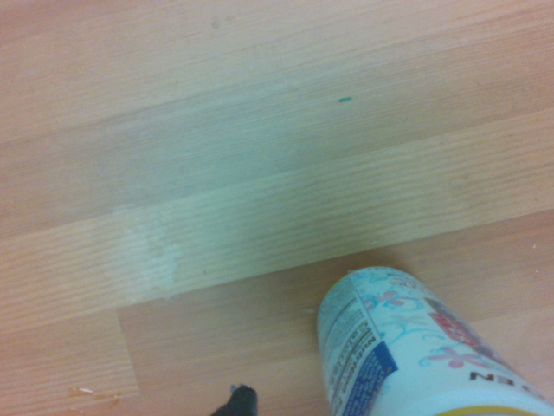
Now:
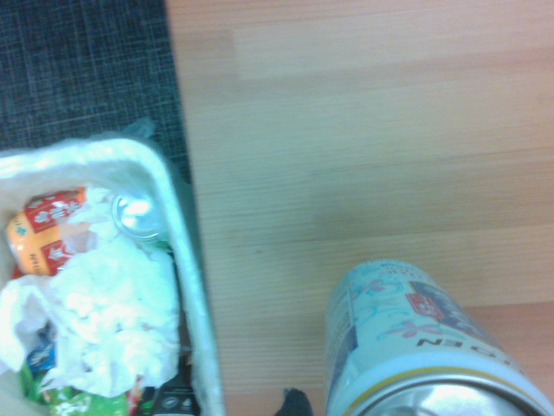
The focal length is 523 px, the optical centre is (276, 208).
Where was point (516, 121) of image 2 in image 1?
[203, 55]
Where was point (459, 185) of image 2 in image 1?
[146, 148]
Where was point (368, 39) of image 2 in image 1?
out of view
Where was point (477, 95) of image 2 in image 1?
[148, 26]
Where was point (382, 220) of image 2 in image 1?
[57, 207]
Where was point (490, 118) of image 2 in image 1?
[170, 55]
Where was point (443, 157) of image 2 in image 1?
[120, 114]
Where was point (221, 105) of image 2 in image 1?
out of view
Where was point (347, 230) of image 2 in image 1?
[16, 225]
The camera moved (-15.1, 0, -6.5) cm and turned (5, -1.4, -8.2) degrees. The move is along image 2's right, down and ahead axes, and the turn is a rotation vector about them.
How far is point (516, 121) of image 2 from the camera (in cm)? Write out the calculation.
Same point in image 1: (203, 55)
Lens distortion: small
Without the rotation = (203, 55) rotated by (-5, 1.4, 8.2) degrees = (236, 96)
Shift in x = 236 - 516 = -280 px
Pixels from centre = 236 - 276 = -40 px
Depth = (focal length × move right - pixels from centre × move ahead) / shift = (523 × (-15.1) - (-40) × (-6.5)) / (-280) = (-7897.3 - 260) / (-280) = -8157.3 / (-280) = 29.1 cm
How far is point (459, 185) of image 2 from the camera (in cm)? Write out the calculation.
Same point in image 1: (146, 148)
Lens distortion: small
Without the rotation = (146, 148) rotated by (-5, 1.4, 8.2) degrees = (167, 177)
Shift in x = 167 - 459 = -292 px
Pixels from centre = 167 - 276 = -109 px
Depth = (focal length × move right - pixels from centre × move ahead) / shift = (523 × (-15.1) - (-109) × (-6.5)) / (-292) = (-7897.3 - 708.5) / (-292) = -8605.8 / (-292) = 29.5 cm
